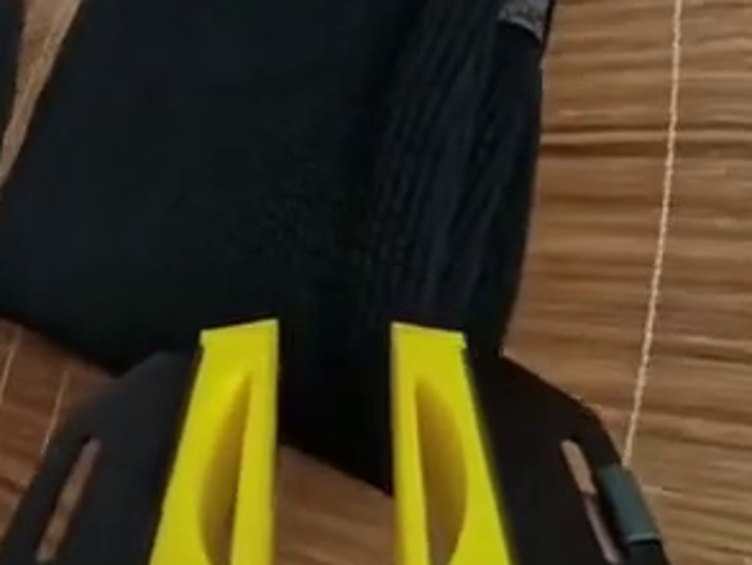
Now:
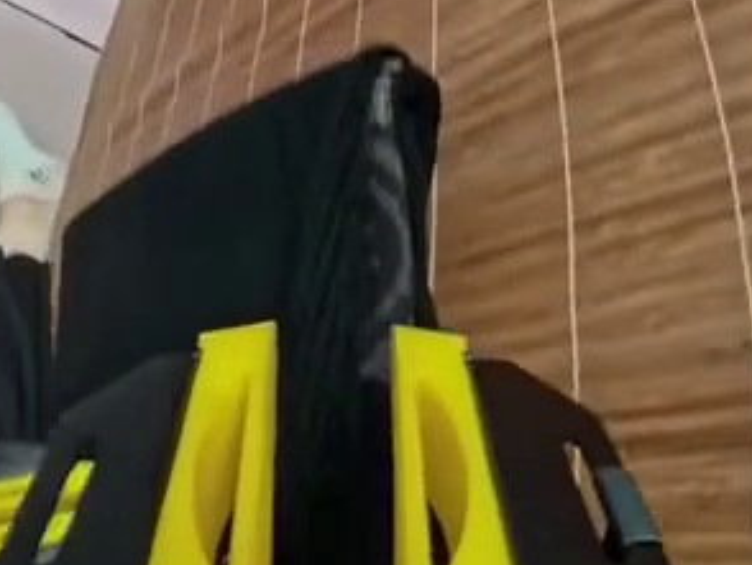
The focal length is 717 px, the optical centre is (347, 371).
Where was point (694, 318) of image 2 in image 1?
out of view
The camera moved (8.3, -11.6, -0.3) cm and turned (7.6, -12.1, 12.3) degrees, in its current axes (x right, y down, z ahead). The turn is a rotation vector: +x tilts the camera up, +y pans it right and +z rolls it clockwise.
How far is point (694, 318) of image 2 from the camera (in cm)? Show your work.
Match in image 1: out of view, so can't triangulate
Depth ~ 22.8 cm
